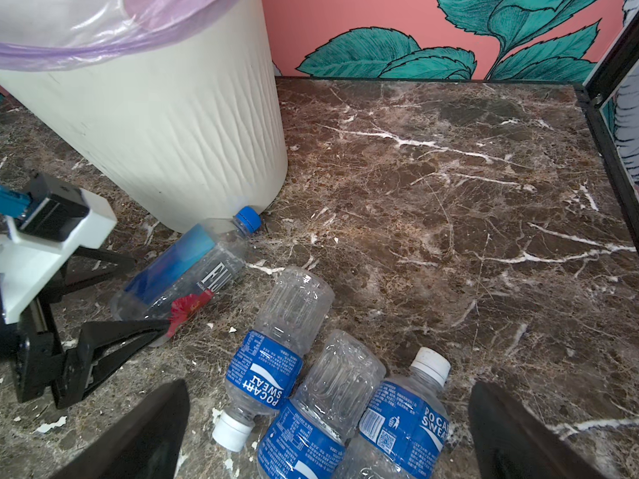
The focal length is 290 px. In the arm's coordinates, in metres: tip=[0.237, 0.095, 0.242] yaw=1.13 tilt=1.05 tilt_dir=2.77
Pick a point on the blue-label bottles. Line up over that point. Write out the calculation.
Blue-label bottles: at (305, 445)
Where the gripper would land: (346, 422)
Error right in the image ≈ -0.033 m
Error up in the image ≈ -0.015 m
Image right, in the arm's axes = (cos(yaw), sin(yaw)) = (cos(1.13), sin(1.13)) = (0.427, 0.904)
Image up, in the arm's axes = (-sin(yaw), cos(yaw)) = (-0.904, 0.427)
Move = error right × image right + error up × image up = -0.033 × (0.427, 0.904) + (-0.015) × (-0.904, 0.427) = (-0.001, -0.036) m
Goal = tip + move = (0.237, 0.095) + (-0.001, -0.036) = (0.236, 0.059) m
Length of the move = √((-0.001)² + (-0.036)²) = 0.036 m
Lined up to begin with (within 0.02 m)? 0.036 ≥ 0.02, so no
